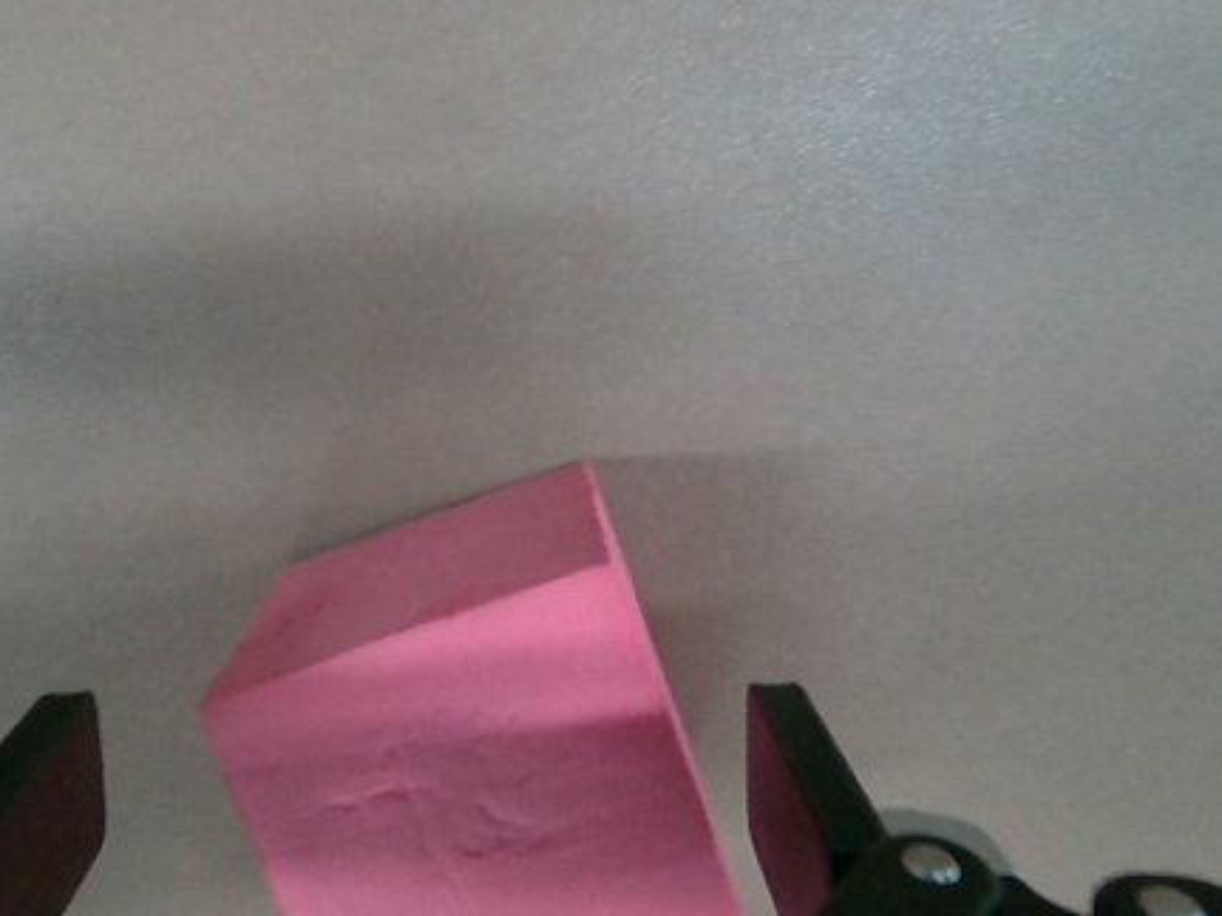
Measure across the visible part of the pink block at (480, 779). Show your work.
Physical size ≈ 5.8 cm
Edges: (262, 857), (674, 712)
Size in the image = √((674 - 262)² + (857 - 712)²) = 437 px
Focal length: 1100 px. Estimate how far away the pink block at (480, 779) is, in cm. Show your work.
Distance = focal length × physical size / size in the image = 1100 × 5.8 / 437 = 14.6 cm
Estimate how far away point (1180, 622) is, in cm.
19.7
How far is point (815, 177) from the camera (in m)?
0.191
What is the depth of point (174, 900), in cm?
20.6
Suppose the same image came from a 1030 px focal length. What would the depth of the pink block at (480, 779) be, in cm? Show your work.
Distance = focal length × physical size / size in the image = 1030 × 5.8 / 437 = 13.7 cm
